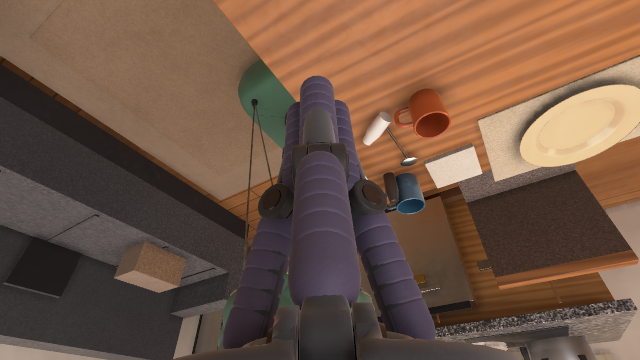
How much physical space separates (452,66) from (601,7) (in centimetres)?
25.8

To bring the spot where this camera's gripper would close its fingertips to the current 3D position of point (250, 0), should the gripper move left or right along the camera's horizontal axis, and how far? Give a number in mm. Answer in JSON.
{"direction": "left", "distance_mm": 120}

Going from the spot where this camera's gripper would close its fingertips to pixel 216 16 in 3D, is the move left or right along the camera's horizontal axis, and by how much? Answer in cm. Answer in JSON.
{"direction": "left", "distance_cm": 41.6}

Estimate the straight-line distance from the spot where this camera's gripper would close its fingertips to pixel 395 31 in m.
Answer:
0.541

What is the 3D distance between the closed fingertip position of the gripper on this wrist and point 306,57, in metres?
0.541

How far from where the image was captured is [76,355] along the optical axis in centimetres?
185.3

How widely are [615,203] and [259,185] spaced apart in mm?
2688

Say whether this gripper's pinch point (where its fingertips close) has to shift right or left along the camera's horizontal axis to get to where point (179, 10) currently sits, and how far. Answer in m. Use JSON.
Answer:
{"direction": "left", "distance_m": 0.556}

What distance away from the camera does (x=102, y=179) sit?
1.565m

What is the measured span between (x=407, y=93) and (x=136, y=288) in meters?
2.146

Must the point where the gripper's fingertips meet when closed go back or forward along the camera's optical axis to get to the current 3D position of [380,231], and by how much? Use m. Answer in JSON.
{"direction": "back", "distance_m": 0.030}

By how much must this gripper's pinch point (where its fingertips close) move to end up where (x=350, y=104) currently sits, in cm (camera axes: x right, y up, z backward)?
(7.1, 14.8, -58.4)

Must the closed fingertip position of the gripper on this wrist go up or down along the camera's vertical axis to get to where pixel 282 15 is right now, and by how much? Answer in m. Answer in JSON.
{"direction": "up", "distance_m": 0.272}

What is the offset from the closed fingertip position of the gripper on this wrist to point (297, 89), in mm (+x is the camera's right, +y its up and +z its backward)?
(-49, 173, -551)

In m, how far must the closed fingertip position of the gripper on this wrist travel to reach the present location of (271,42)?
0.534

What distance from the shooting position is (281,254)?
99 millimetres

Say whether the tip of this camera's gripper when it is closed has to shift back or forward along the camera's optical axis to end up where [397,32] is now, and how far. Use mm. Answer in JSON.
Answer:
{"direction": "forward", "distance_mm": 457}

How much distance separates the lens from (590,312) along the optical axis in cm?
142.5

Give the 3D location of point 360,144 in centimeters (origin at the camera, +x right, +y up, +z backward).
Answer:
(10.6, 9.3, -81.4)

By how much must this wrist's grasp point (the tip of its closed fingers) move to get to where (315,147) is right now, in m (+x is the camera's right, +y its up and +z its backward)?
(-0.001, -0.016, 0.041)
